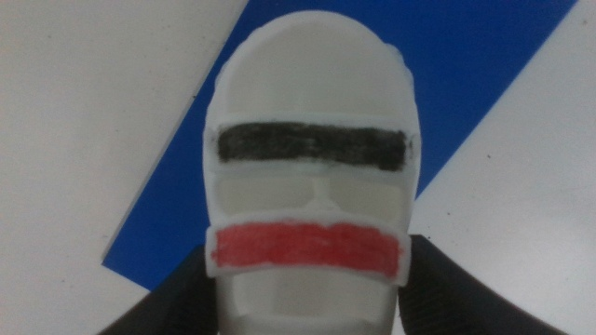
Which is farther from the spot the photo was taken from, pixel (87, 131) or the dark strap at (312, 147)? pixel (87, 131)
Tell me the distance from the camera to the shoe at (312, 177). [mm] 90
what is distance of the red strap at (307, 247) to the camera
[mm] 87
